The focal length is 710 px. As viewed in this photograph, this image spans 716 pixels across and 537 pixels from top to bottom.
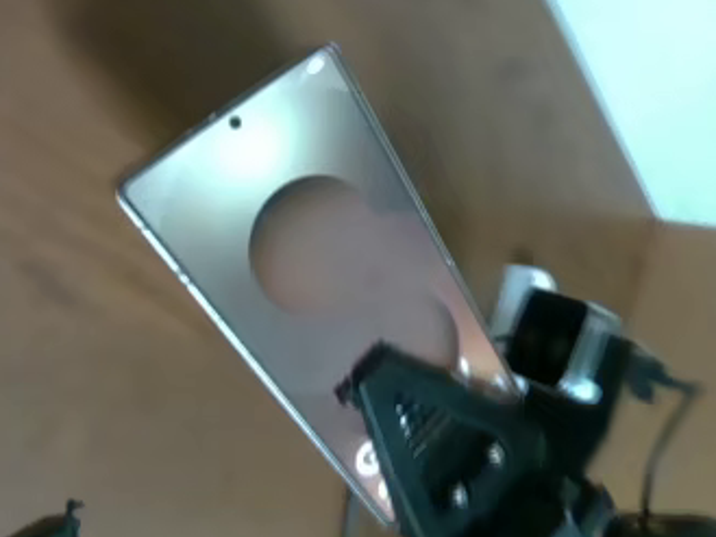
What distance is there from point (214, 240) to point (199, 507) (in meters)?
0.217

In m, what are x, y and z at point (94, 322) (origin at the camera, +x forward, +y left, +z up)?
(0.309, 0.110, -0.023)

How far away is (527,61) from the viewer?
58.7 centimetres

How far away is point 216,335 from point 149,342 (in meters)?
0.040

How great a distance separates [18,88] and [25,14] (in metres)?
0.026

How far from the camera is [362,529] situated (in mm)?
508

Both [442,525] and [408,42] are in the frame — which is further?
[408,42]

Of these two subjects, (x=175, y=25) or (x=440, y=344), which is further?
(x=175, y=25)

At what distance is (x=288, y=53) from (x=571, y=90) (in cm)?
39.0

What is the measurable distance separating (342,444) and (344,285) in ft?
0.190

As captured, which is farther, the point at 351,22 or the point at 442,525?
the point at 351,22

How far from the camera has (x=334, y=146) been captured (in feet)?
0.716

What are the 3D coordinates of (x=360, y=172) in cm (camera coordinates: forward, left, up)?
(22.4, -0.1, 3.0)

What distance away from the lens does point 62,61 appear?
27.9cm

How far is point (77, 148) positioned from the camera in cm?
29.0

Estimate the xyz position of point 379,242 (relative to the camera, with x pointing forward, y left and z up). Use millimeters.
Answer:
(234, -8, 8)

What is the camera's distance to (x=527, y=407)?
0.927 feet

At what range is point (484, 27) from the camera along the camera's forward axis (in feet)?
1.710

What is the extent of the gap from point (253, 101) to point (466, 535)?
170 mm

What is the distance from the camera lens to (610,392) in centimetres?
28.8

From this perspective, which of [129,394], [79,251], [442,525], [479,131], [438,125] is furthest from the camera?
[479,131]

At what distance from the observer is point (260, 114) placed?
0.205 meters

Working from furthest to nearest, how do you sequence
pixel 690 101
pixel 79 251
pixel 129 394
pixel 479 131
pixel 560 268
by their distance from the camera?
pixel 560 268
pixel 690 101
pixel 479 131
pixel 129 394
pixel 79 251
